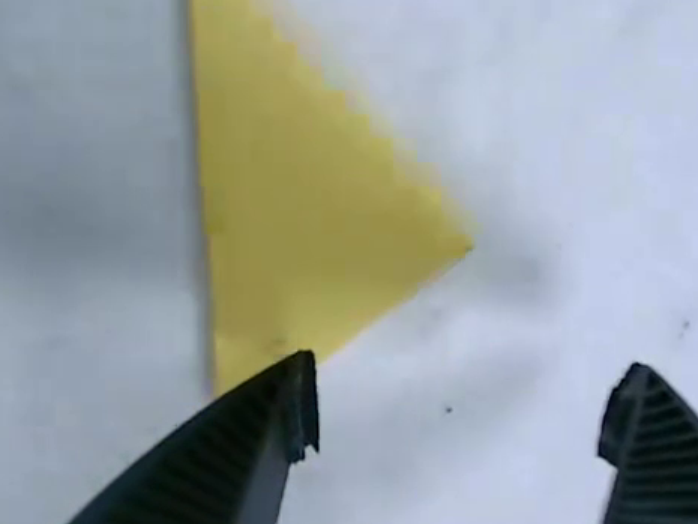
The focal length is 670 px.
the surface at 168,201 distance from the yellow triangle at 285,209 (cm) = 2.3
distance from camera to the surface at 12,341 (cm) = 14.8
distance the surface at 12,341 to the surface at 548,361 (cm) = 11.5
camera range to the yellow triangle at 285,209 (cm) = 13.1
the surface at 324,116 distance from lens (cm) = 12.2
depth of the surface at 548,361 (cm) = 14.0
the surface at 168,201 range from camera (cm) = 13.2
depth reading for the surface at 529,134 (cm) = 12.1
